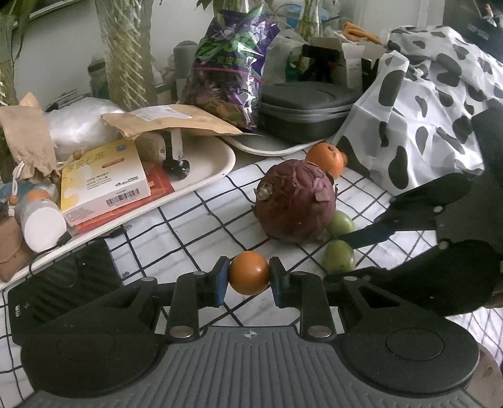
Prompt: how far away is the dark red dragon fruit from the camera in this shot
Give it in mm. A rough figure will do.
Response: ~189 millimetres

Prompt: Not the length, the width: how wide is the dark red dragon fruit, in mm? A rough figure will do.
Response: ~70 millimetres

Prompt: Give me the range from the camera to the cluttered white tray at (212, 159). Give it in mm. A rough figure will do.
Response: ~312 millimetres

Prompt: Need depth of the cow-print cloth from the camera. Give it in mm. A rough figure will do.
Response: ~276 millimetres

